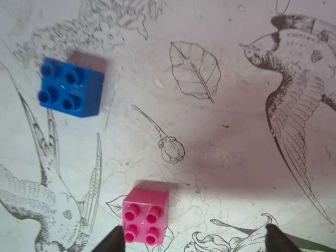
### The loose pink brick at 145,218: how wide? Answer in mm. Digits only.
33

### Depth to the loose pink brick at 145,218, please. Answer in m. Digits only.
0.129

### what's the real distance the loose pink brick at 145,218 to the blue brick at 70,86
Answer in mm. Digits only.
100

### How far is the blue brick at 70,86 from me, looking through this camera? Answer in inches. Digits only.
4.7

